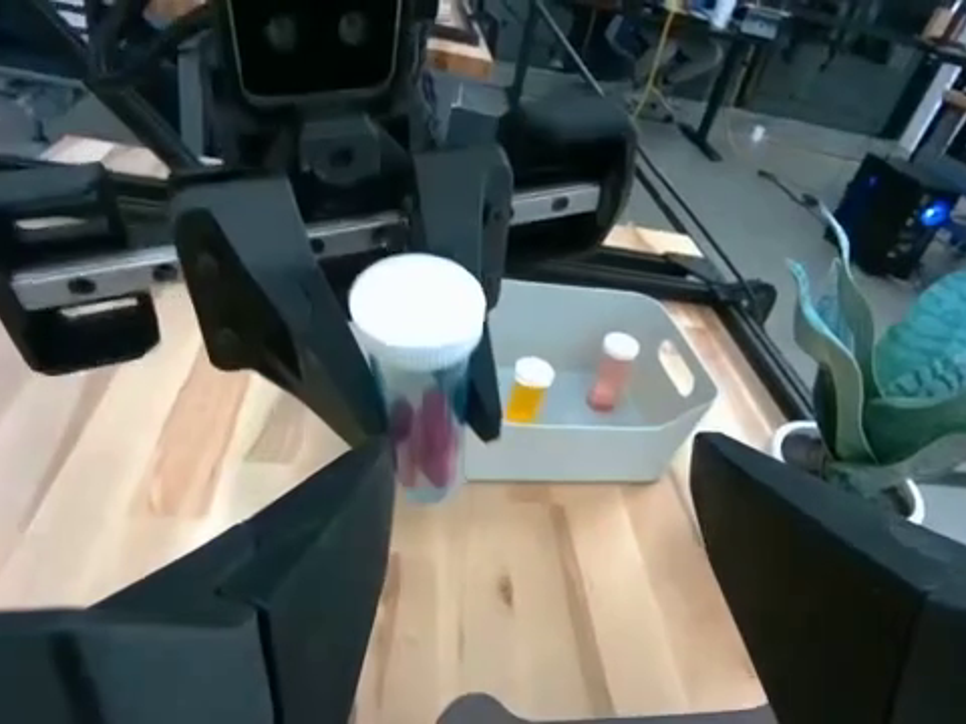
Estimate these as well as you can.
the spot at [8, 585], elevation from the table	0 inches
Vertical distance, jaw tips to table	10 inches
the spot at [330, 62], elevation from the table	11 inches
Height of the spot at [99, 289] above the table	8 inches
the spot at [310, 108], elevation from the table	10 inches
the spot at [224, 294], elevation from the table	9 inches
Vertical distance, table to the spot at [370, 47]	11 inches
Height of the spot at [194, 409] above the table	0 inches
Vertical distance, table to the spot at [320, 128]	10 inches
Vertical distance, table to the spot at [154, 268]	9 inches
